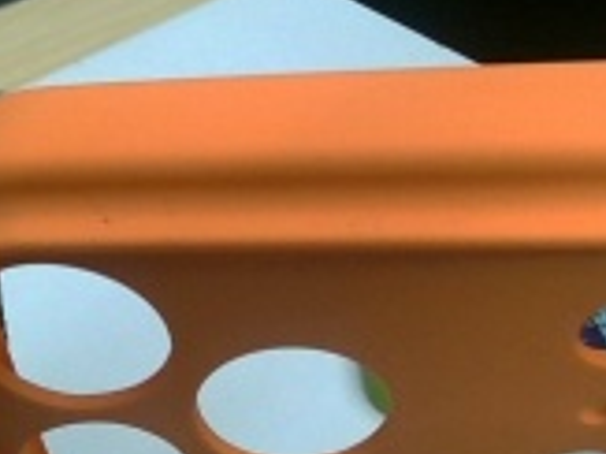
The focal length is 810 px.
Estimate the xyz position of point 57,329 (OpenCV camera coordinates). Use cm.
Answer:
(-9.6, 4.0, 30.9)

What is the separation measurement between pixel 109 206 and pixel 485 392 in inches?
1.37

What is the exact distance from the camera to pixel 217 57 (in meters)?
0.469

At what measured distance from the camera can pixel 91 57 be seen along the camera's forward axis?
445 mm

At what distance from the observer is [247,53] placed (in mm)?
476

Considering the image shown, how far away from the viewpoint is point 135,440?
0.281 m

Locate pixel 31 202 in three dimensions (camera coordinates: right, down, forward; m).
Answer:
(-0.020, -0.002, 0.057)

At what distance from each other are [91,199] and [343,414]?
0.265 metres

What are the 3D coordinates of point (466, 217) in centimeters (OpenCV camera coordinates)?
(1.1, -0.1, 5.6)

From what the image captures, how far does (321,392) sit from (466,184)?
266mm

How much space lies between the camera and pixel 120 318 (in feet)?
1.049

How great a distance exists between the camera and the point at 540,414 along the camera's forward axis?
7.1 centimetres

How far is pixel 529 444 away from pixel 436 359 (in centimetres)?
1.5

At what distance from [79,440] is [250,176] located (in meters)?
0.245

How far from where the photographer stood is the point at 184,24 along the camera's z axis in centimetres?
48.8

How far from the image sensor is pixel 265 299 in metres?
0.061

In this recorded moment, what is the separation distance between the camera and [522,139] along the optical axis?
0.185 ft

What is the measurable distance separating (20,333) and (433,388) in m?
0.265
